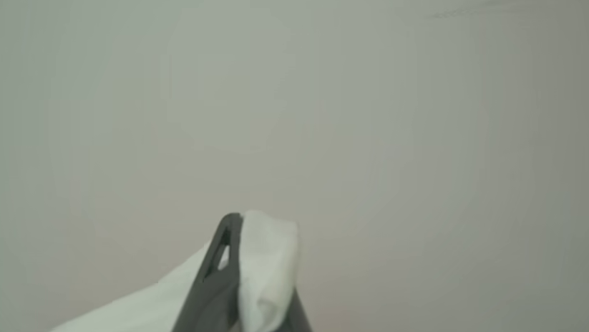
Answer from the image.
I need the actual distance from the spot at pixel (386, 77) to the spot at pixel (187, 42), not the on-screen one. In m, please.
I get 0.175 metres.
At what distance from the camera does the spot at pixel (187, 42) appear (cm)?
Depth: 31.2 centimetres.
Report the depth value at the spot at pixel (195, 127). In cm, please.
34.1 centimetres, roughly.
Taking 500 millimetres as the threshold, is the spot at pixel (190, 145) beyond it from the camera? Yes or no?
No.
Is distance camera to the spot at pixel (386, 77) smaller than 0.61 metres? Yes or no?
Yes.
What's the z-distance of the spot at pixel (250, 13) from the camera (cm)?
Roughly 29.4 centimetres from the viewpoint.
